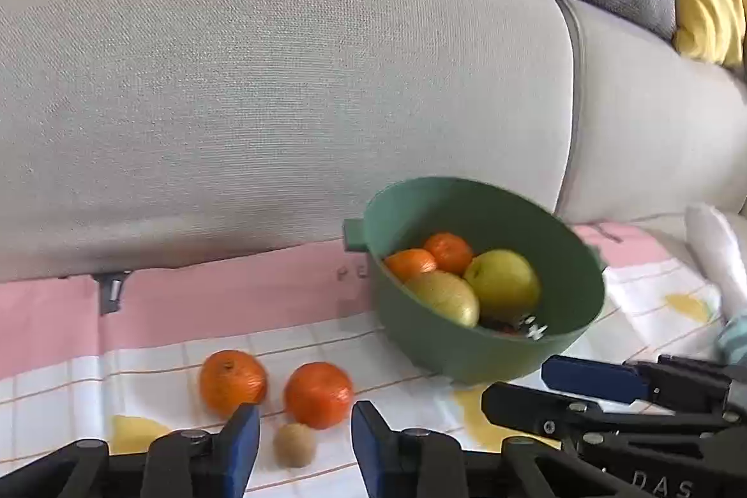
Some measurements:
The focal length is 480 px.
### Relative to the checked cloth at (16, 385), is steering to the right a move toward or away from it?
Away from

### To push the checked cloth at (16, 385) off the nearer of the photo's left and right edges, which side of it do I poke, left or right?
Right

